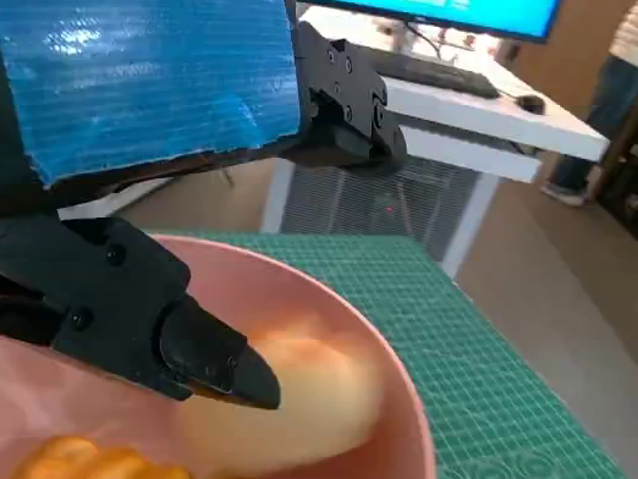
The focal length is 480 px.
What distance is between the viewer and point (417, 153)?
3.418ft

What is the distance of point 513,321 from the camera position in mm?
1697

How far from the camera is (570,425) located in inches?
12.70

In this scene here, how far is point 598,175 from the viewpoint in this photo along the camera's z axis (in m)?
2.908

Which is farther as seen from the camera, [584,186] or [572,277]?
[584,186]

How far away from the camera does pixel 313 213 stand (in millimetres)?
1309

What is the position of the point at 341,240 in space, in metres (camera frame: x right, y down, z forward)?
(0.022, 0.000, 0.467)

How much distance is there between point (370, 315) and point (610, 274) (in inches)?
88.18

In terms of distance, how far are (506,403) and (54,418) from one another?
27.2 cm

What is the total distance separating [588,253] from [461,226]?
1308 millimetres

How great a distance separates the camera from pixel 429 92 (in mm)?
1000

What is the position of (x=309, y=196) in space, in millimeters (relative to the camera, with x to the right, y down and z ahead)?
(-25, -116, 1280)

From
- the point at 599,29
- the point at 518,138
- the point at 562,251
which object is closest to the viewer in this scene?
the point at 518,138

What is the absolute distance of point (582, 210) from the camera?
2868 millimetres

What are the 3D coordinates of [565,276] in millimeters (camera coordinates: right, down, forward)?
(1051, 158, 2075)

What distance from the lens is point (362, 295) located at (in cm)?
39.4

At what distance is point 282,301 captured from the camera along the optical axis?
25.1 centimetres

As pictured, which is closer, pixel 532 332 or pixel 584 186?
pixel 532 332

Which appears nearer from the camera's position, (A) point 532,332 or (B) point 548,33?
(B) point 548,33

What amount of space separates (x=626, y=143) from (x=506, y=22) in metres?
2.253

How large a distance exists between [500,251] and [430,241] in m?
0.860

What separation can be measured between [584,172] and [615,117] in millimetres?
368

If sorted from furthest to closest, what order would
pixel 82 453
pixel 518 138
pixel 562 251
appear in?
pixel 562 251 > pixel 518 138 > pixel 82 453
